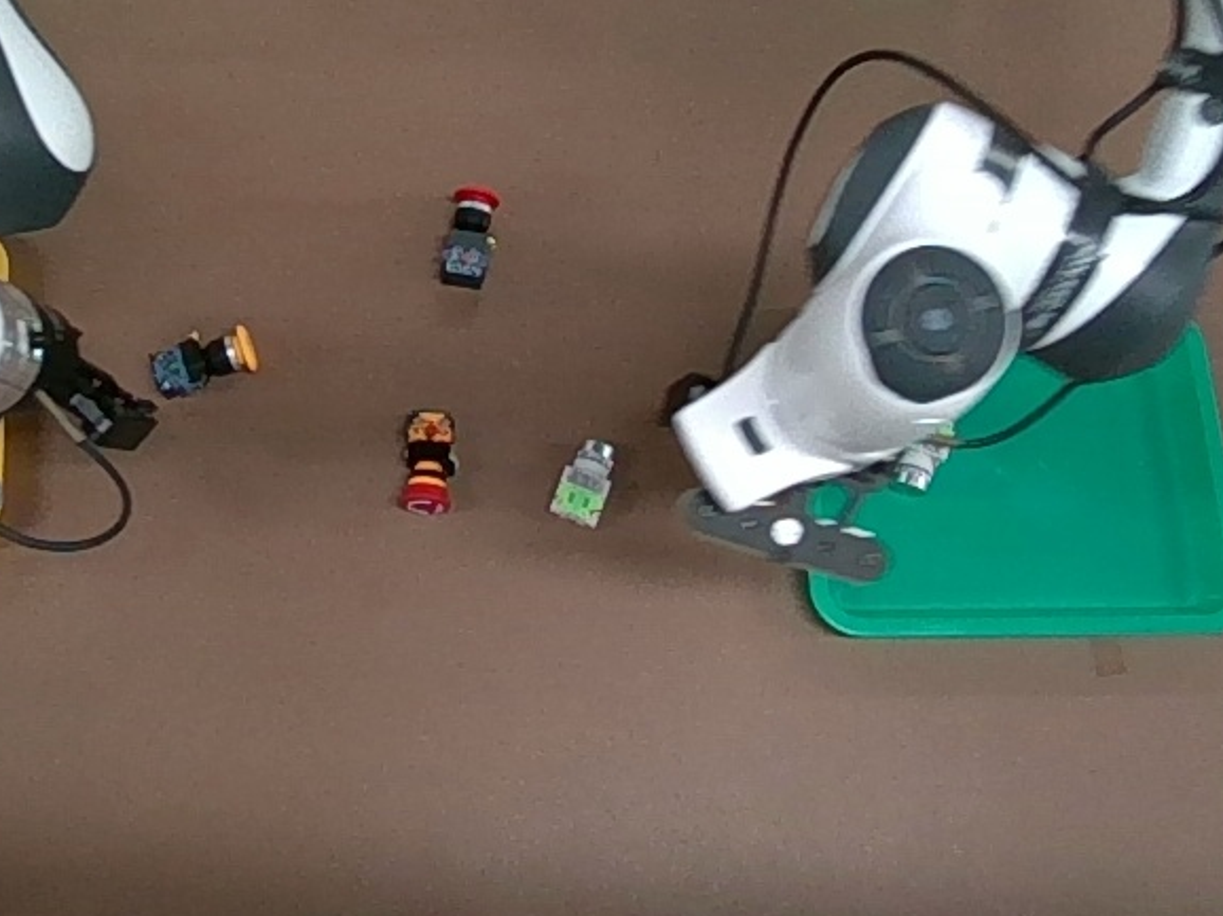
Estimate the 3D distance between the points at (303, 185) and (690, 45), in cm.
36.2
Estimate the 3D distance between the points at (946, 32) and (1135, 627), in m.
0.53
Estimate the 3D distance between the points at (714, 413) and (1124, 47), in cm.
71.3
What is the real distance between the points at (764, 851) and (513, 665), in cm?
22.3
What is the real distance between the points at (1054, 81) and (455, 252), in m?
0.55
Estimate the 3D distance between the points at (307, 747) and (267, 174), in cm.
47.3
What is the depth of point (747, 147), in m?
1.18
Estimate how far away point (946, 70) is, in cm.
119.9
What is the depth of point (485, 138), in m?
1.18
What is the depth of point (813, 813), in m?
1.00
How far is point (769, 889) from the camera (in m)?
0.99
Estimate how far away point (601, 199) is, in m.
1.16
